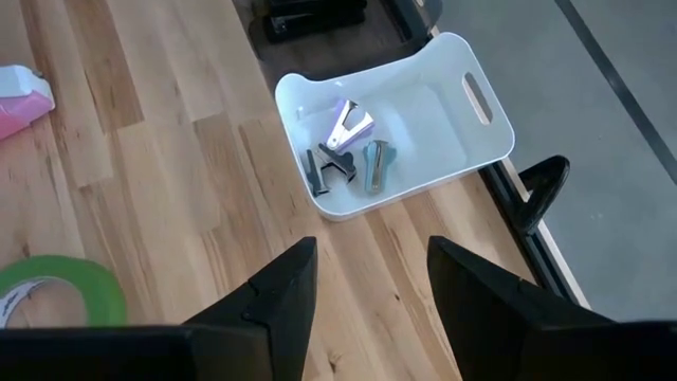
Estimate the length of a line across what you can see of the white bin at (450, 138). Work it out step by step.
True size: about 20.8 cm
Edges: (294, 155), (488, 83)
Size in the image = sqrt((488 - 294)^2 + (155 - 83)^2) = 207 px
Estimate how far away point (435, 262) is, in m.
0.099
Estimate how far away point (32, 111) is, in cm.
33.9
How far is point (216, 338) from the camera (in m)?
0.039
